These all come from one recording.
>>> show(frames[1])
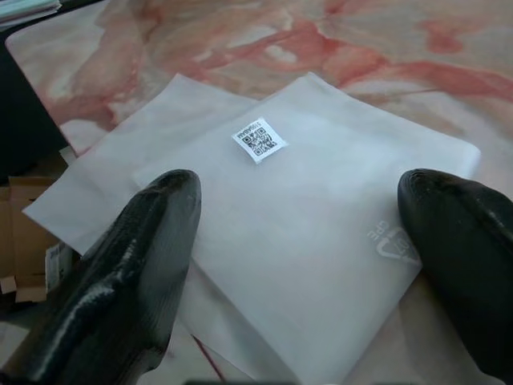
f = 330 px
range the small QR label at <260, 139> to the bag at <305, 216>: 4 centimeters
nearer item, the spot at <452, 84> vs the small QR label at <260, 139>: the small QR label at <260, 139>
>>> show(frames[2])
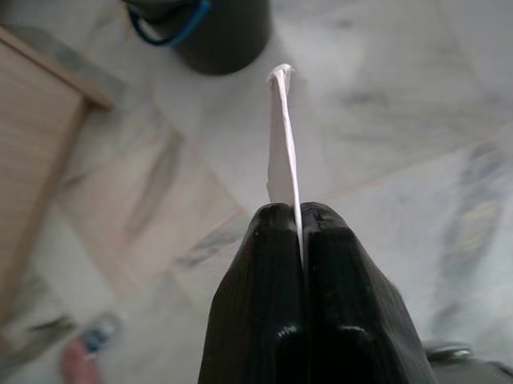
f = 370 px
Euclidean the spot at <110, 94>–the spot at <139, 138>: 14 centimeters
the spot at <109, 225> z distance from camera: 82 centimeters
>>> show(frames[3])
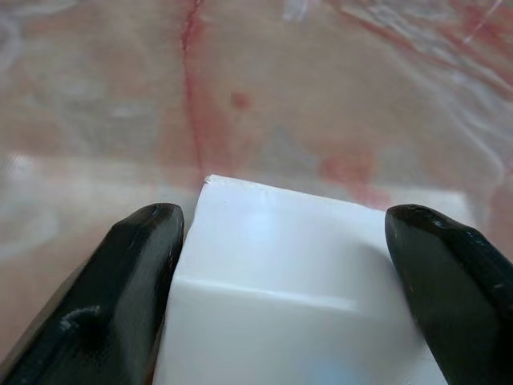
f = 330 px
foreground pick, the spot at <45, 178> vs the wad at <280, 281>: the wad at <280, 281>
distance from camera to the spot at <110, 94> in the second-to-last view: 86 centimeters
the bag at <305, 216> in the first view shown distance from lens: 10 centimeters
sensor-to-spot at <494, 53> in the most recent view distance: 26 centimeters
